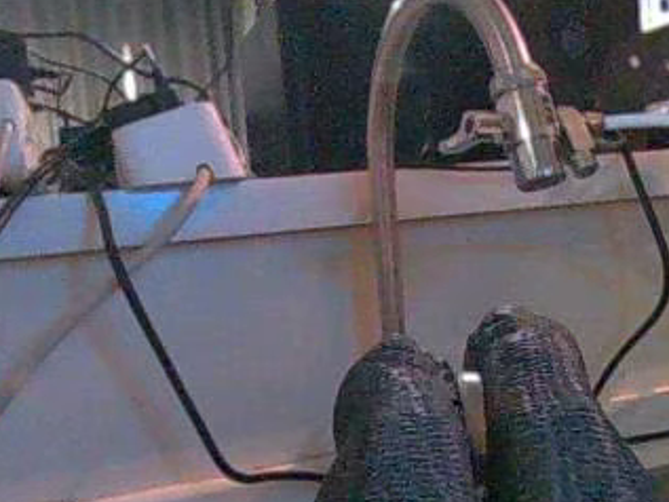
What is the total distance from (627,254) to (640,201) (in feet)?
0.136

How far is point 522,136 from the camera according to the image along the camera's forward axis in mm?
372

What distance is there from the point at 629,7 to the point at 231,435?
1.513ft

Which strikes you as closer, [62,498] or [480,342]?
[480,342]

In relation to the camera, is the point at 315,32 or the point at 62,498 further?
the point at 315,32

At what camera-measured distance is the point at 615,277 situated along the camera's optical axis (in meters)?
0.640

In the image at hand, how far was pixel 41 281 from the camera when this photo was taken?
50.4cm

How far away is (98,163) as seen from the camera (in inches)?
20.08

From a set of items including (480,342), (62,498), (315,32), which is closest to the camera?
(480,342)

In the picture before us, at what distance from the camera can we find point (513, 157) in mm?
377

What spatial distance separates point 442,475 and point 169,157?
44.7 cm

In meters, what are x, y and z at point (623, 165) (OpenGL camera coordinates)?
(0.213, 0.062, -0.613)

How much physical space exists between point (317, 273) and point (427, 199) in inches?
3.53

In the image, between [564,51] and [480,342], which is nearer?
[480,342]

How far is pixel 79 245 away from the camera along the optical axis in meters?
0.504

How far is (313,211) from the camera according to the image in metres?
0.554

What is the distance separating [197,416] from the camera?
46.6 cm

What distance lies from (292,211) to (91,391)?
0.544 feet

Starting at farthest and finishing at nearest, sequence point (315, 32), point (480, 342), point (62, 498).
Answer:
point (315, 32), point (62, 498), point (480, 342)

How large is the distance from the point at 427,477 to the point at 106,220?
16.65 inches

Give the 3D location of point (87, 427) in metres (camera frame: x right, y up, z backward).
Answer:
(-0.149, -0.108, -0.518)

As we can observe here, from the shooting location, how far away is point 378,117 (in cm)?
50.9

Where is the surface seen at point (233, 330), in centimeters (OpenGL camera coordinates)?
(-6.4, -5.2, -54.5)
